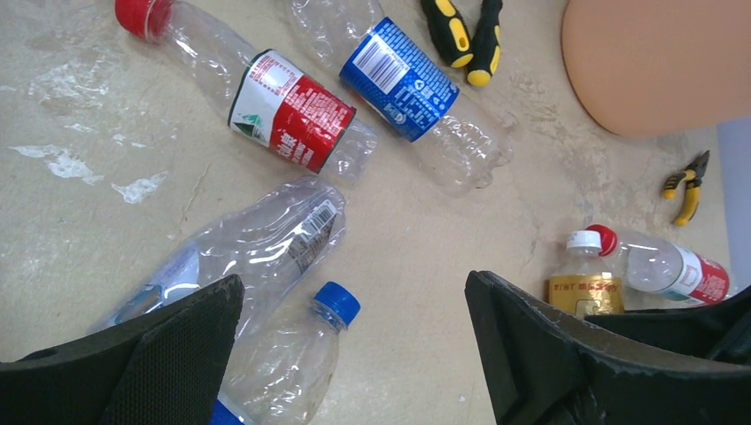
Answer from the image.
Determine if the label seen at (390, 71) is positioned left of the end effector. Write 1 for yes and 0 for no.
0

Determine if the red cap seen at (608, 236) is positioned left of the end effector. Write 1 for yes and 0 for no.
0

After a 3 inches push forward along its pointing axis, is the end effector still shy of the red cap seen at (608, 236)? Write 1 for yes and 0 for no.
1

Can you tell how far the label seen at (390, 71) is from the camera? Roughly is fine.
11 inches

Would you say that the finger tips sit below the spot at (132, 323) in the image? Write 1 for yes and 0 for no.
0

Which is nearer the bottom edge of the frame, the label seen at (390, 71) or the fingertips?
the fingertips

